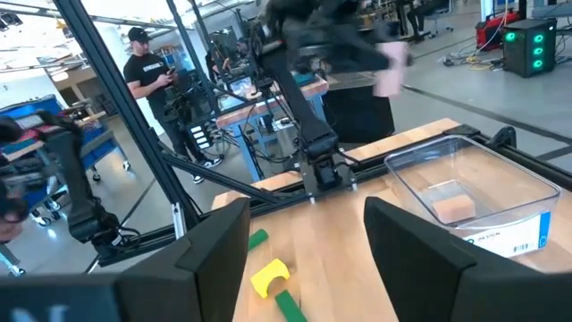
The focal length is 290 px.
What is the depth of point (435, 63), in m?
4.175
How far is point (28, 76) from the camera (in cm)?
387.1
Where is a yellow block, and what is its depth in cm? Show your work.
Location: (274, 271)
Edge pixels: (255, 290), (285, 264)
Size in pixels = sqrt((285 - 255)^2 + (290 - 264)^2) = 40 px
Real size: about 6.6 cm
Distance = focal length * real size / size in pixels = 290 * 6.6 / 40 = 47.9 cm
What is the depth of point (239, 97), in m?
1.993
